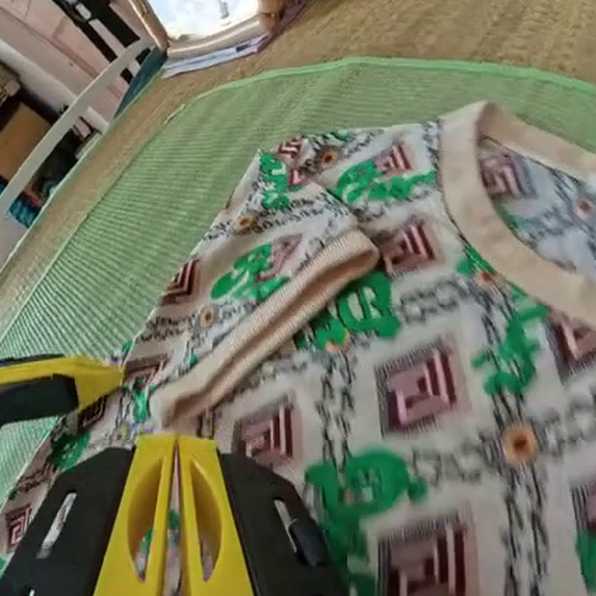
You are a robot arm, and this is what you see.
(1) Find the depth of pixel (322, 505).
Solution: ~17.4cm.
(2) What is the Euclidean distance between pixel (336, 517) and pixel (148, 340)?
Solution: ~20.3cm.
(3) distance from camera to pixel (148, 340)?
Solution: ~29.8cm.
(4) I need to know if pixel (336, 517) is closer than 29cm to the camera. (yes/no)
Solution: Yes.
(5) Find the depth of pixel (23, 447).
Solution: ~31.3cm.
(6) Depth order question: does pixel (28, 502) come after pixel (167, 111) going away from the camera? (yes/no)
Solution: No.
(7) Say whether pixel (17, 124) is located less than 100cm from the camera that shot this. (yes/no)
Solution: No.
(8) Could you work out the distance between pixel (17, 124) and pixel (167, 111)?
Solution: ~202.8cm.
